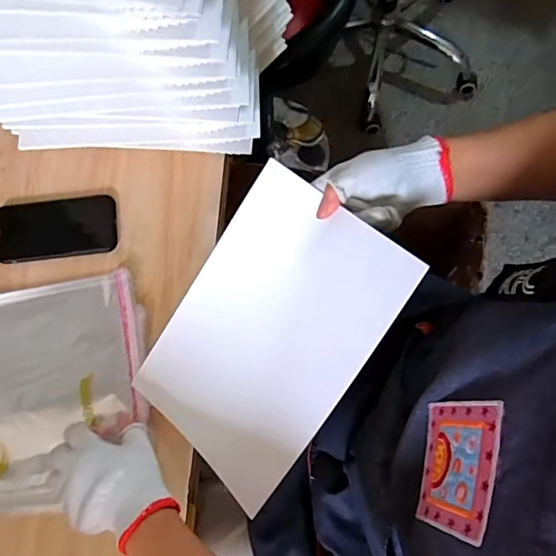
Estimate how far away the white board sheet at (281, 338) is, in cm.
49.5
